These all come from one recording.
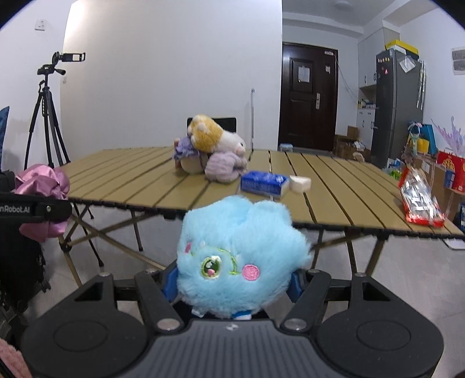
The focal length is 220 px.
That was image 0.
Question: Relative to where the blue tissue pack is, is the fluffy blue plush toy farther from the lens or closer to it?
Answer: closer

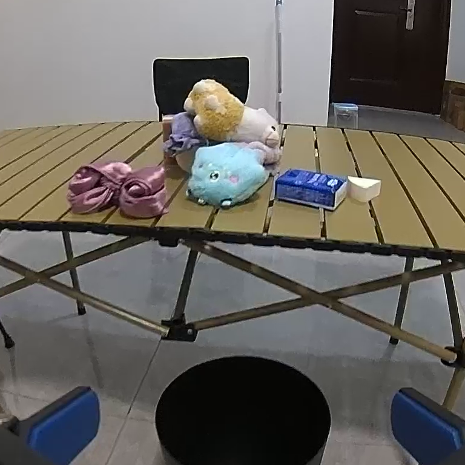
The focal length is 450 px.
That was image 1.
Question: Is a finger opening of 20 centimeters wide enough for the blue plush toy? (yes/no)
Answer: yes

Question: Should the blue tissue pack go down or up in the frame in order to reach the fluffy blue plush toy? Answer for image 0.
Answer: down

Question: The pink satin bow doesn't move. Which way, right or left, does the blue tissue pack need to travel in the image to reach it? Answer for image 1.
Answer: left

